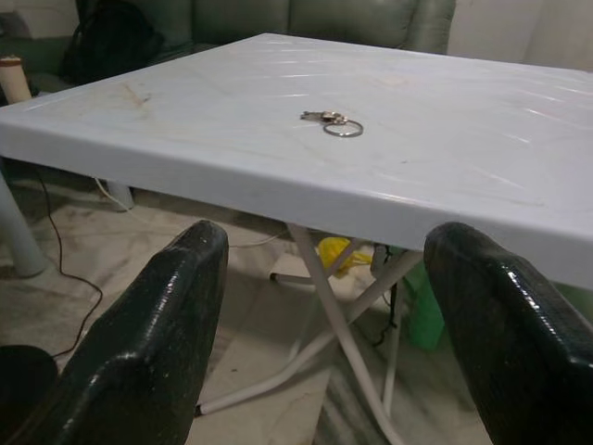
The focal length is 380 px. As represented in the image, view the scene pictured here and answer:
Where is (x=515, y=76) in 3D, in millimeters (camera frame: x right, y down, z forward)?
(407, -261, 698)

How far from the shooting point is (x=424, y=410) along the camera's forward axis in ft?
2.89

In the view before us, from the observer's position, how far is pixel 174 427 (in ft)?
0.22

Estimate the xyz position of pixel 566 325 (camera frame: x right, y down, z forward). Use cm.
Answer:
(4.2, 1.7, 5.9)

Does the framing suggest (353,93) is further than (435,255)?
Yes

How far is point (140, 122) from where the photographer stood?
0.35m

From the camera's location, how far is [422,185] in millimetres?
277

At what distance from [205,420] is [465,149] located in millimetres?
796

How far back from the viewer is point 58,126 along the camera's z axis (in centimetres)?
34.3

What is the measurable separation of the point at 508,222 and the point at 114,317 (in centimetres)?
25.2

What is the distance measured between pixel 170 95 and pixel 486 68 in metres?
0.63

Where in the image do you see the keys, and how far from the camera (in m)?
[332,121], 0.376 m

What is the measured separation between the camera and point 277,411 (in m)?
0.86

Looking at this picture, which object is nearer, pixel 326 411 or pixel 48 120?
pixel 48 120

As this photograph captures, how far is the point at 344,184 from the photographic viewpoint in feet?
0.91

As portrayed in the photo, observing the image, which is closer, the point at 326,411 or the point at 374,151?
the point at 374,151

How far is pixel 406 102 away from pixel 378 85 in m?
0.09

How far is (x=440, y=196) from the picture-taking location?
26.6 centimetres
